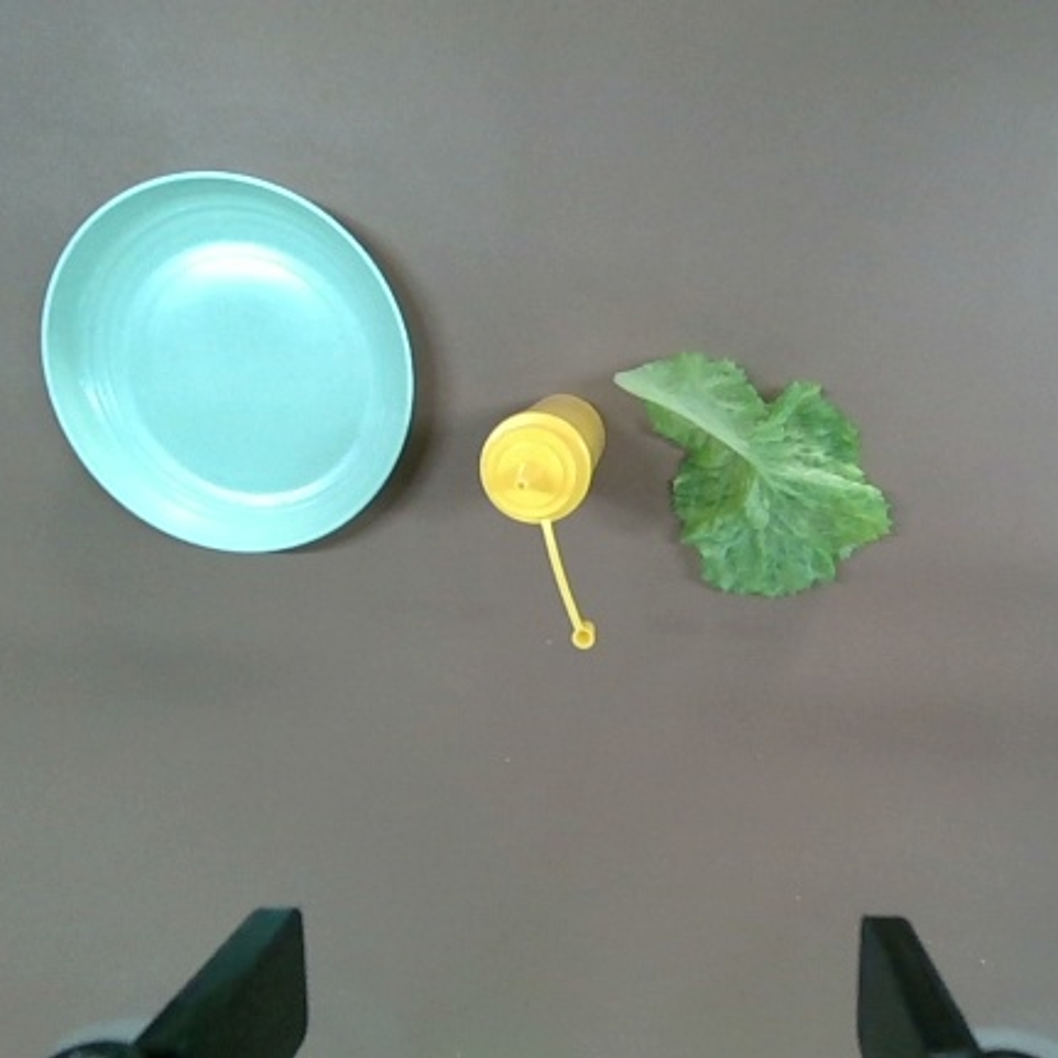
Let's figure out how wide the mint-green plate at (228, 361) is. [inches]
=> 7.9 inches
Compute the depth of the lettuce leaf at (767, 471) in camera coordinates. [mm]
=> 524 millimeters
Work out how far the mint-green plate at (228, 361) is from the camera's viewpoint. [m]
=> 0.525 meters
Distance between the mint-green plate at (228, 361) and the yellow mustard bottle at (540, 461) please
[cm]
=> 24.4 centimeters
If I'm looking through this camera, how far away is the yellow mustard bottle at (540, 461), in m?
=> 0.391 meters
